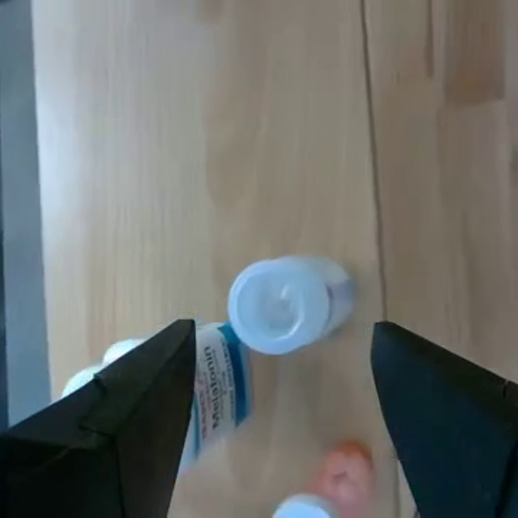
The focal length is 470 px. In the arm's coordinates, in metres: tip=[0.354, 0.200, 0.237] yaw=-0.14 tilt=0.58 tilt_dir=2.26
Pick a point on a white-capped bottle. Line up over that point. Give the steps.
White-capped bottle: at (284, 304)
Where the gripper would land: (418, 298)
Error right in the picture ~ -0.017 m
Error up in the picture ~ 0.007 m
Picture right, in the arm's axes = (cos(yaw), sin(yaw)) = (cos(-0.14), sin(-0.14)) = (0.990, -0.140)
Picture up, in the arm's axes = (-sin(yaw), cos(yaw)) = (0.140, 0.990)
Move = error right * picture right + error up * picture up = -0.017 * (0.990, -0.140) + 0.007 * (0.140, 0.990) = (-0.016, 0.009) m
Goal = tip + move = (0.354, 0.200) + (-0.016, 0.009) = (0.338, 0.209) m
Length of the move = sqrt((-0.016)**2 + 0.009**2) = 0.018 m
Already lined up (within 0.02 m)? 0.018 < 0.02, so yes
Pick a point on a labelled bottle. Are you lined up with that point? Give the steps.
Labelled bottle: at (216, 392)
Where the gripper would land: (418, 298)
Error right in the picture ~ -0.053 m
Error up in the picture ~ -0.029 m
Picture right, in the arm's axes = (cos(yaw), sin(yaw)) = (cos(-0.14), sin(-0.14)) = (0.990, -0.140)
Picture up, in the arm's axes = (-sin(yaw), cos(yaw)) = (0.140, 0.990)
Move = error right * picture right + error up * picture up = -0.053 * (0.990, -0.140) + (-0.029) * (0.140, 0.990) = (-0.057, -0.021) m
Goal = tip + move = (0.354, 0.200) + (-0.057, -0.021) = (0.297, 0.179) m
Length of the move = sqrt((-0.057)**2 + (-0.021)**2) = 0.061 m
Lined up (within 0.02 m)? 0.061 >= 0.02, so no
